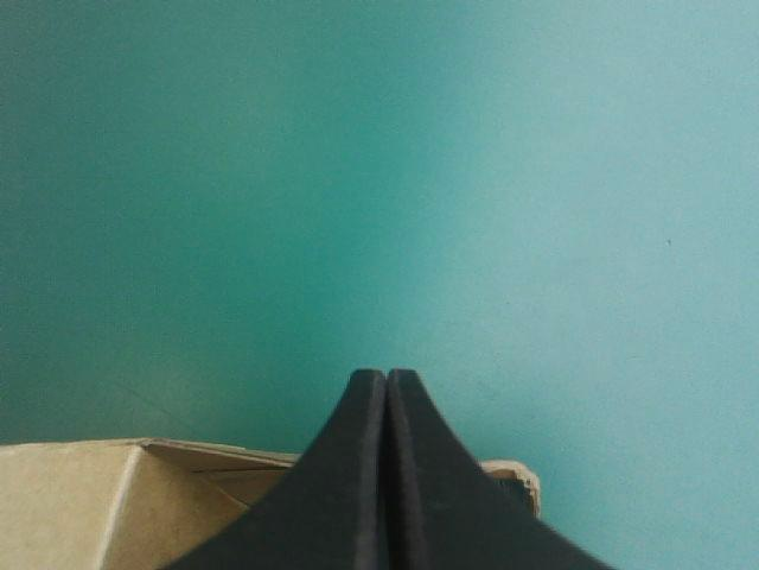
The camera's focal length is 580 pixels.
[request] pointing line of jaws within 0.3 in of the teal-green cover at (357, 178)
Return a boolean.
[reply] False
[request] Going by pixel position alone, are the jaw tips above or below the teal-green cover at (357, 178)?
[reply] Below.
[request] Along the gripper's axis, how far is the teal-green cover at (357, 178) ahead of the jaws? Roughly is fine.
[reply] 10 in.
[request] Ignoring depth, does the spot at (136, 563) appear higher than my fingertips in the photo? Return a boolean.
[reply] False.
